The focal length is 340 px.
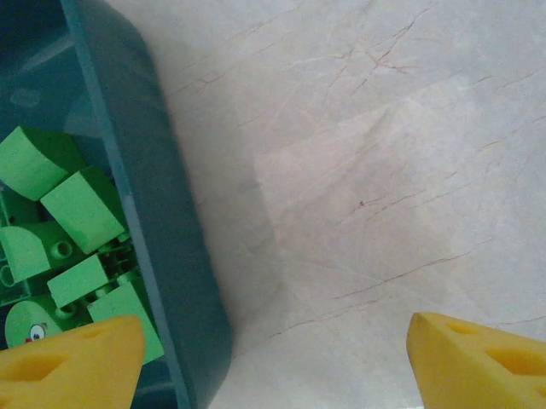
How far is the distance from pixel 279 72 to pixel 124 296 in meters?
0.131

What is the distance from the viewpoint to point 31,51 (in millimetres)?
193

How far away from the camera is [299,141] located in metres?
0.163

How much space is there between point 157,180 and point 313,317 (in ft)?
0.326

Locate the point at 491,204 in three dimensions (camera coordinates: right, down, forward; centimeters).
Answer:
(9.4, 0.0, 14.0)

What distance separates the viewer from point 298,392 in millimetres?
172

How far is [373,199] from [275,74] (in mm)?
77

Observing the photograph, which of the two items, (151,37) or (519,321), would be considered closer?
(519,321)

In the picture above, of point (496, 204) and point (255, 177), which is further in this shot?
point (255, 177)

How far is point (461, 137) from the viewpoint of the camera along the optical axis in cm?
14.2

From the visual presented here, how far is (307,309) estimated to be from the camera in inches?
6.59

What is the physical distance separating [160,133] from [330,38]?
9.2cm

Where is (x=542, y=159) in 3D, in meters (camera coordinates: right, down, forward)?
(0.110, -0.019, 0.134)

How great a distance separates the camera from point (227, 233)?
0.177 m

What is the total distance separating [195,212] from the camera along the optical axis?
178 millimetres

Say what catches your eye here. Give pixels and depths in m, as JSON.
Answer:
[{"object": "tub wall", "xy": [162, 247], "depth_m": 0.128}]

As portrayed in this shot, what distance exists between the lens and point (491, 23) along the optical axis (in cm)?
13.6

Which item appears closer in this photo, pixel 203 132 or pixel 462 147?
pixel 462 147
